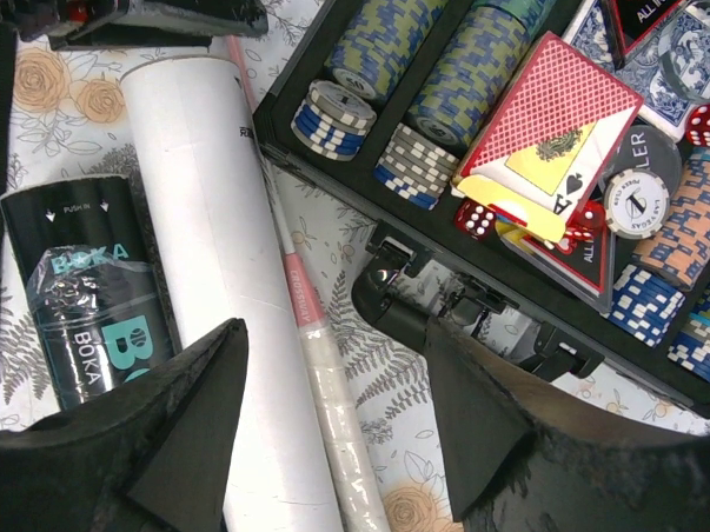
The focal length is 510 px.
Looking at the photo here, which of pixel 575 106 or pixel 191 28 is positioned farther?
pixel 575 106

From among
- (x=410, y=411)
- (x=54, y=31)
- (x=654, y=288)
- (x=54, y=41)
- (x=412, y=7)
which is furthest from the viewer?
(x=410, y=411)

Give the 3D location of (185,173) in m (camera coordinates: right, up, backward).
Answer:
(-0.087, 0.047, -0.257)

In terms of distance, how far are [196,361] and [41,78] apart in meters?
0.286

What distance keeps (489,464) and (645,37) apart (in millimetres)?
284

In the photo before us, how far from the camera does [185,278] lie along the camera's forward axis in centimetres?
26.0

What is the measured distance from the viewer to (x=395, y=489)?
34.5 centimetres

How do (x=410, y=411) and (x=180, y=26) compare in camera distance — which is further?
(x=410, y=411)

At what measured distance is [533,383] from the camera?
3.82 inches

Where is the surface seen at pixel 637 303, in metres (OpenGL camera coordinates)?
(0.158, -0.021, -0.288)

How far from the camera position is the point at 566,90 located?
10.64 inches

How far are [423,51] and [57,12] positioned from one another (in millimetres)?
178

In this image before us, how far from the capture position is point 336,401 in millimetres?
325

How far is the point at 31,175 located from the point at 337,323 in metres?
0.211

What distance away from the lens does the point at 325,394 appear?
32.2 cm

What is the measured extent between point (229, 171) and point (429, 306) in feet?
0.517

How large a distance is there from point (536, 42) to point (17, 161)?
310 mm

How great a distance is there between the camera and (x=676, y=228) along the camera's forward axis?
0.290m

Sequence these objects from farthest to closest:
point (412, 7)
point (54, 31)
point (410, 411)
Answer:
point (410, 411) > point (412, 7) > point (54, 31)

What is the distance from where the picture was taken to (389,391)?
0.341 m

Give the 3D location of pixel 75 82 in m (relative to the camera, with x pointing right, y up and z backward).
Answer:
(-0.172, 0.113, -0.305)

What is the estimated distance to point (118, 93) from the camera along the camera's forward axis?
0.309 meters

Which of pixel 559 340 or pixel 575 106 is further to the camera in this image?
pixel 559 340
